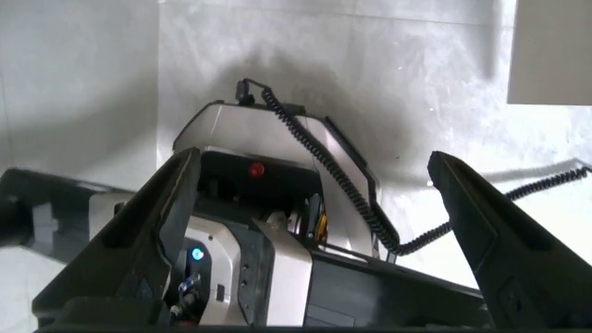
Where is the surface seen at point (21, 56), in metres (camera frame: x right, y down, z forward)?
(-0.545, -0.219, 0.602)

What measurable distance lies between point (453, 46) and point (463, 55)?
0.030 meters

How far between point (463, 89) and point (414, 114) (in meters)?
0.121

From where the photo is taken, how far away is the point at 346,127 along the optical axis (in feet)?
2.569

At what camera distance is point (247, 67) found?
2.762 ft

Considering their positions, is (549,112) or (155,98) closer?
(549,112)

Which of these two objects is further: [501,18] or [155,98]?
[155,98]

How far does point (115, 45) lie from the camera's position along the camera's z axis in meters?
0.779

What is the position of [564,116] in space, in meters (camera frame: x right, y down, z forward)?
(0.577, -0.108, 0.647)

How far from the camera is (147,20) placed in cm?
84.9

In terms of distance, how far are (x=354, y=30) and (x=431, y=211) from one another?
0.491m

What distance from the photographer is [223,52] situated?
2.810 feet

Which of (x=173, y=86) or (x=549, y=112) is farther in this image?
(x=173, y=86)

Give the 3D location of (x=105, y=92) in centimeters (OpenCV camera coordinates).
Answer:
(-48.9, -19.2, 77.8)

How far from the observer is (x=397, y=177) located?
2.504 feet

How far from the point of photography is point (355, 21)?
0.762m

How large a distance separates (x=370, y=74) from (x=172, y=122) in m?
0.593

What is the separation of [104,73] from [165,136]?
0.781 feet

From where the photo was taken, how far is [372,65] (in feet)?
2.491

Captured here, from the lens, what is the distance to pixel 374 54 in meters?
0.756

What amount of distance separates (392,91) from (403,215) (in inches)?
12.25
